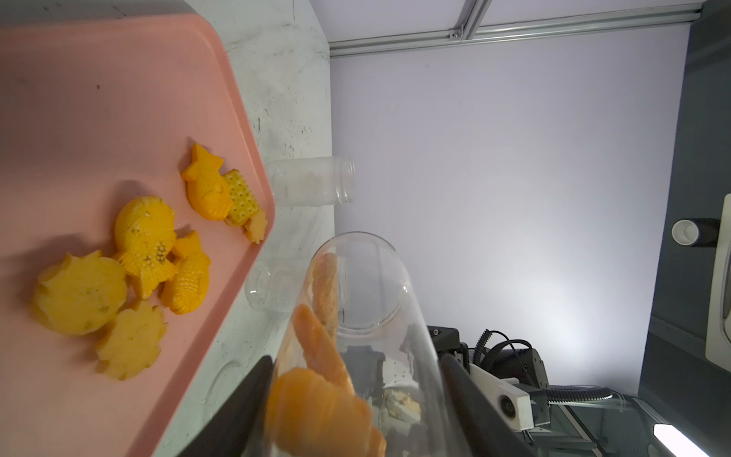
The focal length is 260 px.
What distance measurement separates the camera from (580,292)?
2.573 ft

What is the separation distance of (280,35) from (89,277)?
1.381 ft

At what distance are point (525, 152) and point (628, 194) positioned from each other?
0.303 meters

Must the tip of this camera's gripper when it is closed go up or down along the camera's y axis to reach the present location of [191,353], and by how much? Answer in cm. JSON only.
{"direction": "down", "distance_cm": 5.5}

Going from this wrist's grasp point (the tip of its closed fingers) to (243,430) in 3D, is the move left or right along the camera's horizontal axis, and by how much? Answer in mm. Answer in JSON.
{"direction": "left", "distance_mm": 31}

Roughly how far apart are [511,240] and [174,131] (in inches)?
33.93

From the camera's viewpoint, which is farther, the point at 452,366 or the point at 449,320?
the point at 449,320

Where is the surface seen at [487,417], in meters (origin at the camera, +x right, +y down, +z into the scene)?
(0.034, 0.047, 0.067)

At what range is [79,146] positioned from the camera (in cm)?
14.5

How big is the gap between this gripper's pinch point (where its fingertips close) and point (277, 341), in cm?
35.0

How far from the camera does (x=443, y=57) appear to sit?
0.756 meters

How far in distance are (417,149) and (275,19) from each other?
514mm

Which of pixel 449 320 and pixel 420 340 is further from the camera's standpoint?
pixel 449 320

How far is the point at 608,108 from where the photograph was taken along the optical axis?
27.96 inches

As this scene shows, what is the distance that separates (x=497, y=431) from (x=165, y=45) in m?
0.291

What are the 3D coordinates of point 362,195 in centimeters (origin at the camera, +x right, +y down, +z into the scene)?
(1.0, -9.0, 83.8)

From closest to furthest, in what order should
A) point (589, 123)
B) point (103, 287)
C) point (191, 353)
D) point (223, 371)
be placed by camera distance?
point (103, 287) → point (191, 353) → point (223, 371) → point (589, 123)

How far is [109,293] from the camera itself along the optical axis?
14.7 centimetres

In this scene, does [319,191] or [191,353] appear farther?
[319,191]

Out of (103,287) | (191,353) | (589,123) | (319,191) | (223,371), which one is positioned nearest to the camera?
(103,287)

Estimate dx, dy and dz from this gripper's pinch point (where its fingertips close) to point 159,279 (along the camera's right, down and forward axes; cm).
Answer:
(-13.9, -1.5, 8.2)

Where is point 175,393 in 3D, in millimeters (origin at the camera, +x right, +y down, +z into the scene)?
(-147, 125, 203)

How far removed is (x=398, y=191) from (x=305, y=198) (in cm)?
50.4

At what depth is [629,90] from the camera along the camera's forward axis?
0.696 meters

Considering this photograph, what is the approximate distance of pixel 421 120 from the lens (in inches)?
30.99

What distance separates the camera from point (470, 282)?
83.1 centimetres

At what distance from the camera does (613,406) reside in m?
0.794
